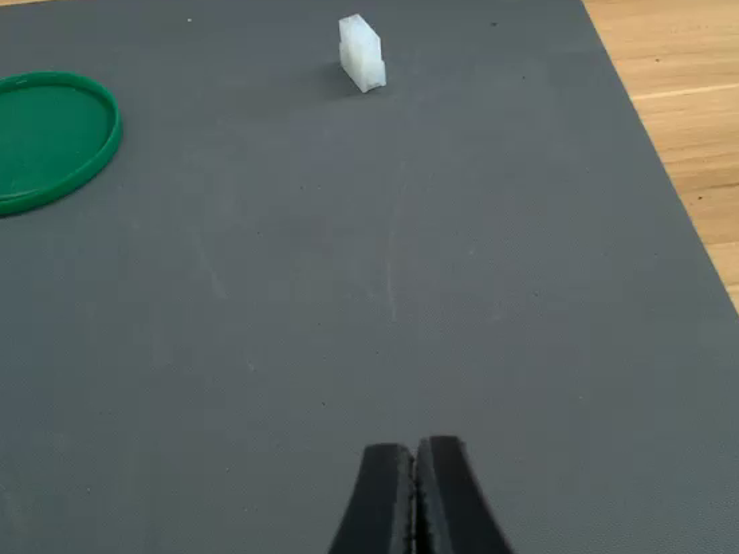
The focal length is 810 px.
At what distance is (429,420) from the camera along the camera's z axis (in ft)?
0.86

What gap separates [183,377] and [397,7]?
0.23 meters

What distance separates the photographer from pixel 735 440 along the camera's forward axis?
0.819ft

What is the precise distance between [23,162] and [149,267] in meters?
0.09

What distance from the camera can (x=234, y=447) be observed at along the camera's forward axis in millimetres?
261

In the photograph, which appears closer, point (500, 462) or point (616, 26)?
point (500, 462)

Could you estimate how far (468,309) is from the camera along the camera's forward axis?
0.949ft

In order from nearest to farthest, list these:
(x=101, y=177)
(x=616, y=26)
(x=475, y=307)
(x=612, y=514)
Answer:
(x=612, y=514) → (x=475, y=307) → (x=101, y=177) → (x=616, y=26)

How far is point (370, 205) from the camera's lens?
32.6 centimetres

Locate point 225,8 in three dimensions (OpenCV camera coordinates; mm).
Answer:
(-74, -139, 426)

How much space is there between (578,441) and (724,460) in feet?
0.14

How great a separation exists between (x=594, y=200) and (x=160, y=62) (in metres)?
0.22

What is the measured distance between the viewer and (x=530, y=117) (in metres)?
0.35

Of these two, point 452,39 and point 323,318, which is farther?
point 452,39

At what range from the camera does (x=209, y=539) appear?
0.24 m

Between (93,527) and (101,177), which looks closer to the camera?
(93,527)

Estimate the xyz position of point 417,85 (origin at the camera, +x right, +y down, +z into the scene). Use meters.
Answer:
(0.022, -0.088, 0.375)

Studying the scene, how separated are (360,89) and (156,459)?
0.641 feet

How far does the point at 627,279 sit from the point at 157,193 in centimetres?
19.0

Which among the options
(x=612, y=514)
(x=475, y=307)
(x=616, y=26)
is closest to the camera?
(x=612, y=514)

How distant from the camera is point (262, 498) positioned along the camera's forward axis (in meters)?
0.25

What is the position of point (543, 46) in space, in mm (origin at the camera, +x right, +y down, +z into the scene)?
(82, -109, 387)

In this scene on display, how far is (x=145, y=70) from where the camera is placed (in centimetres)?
39.6
